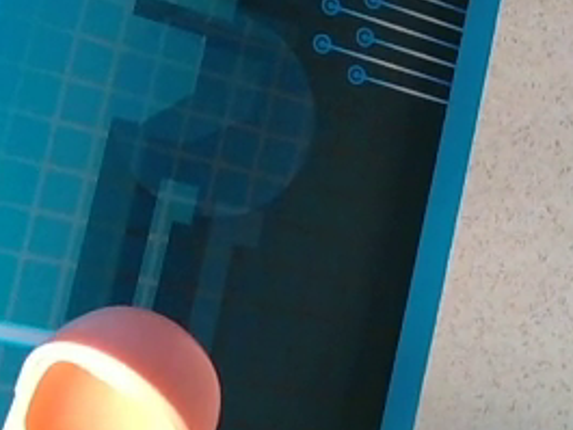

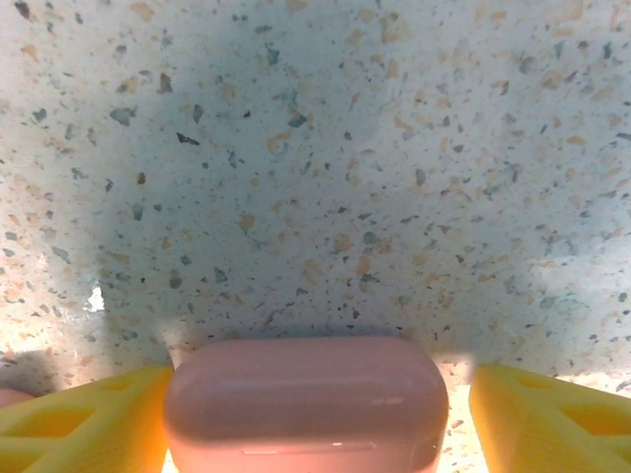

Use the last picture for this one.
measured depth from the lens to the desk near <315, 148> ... 0.07 meters.
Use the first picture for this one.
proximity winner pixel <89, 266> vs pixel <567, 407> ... Pixel <567, 407>.
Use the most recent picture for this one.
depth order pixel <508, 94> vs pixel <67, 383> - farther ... Pixel <67, 383>.
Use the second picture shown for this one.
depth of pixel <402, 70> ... 0.07 meters.
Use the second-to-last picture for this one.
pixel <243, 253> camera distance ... 0.75 meters.
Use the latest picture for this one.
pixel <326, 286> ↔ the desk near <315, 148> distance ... 0.03 meters.
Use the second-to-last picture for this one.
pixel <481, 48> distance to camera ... 0.78 meters.
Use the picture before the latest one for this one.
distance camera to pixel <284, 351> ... 0.76 meters.
